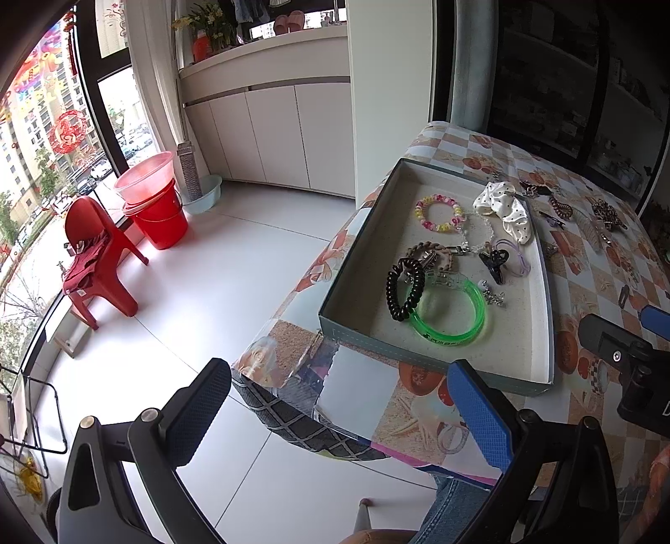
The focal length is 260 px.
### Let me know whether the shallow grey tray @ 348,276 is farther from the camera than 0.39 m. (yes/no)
no

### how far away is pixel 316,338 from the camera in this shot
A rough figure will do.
The depth is 23 cm.

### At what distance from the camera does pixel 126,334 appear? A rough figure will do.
Looks like 88 cm.

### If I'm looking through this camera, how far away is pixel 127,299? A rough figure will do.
The depth is 90 cm.

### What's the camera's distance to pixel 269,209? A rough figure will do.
The camera is 129 cm from pixel 269,209.

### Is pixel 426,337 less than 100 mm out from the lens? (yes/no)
no

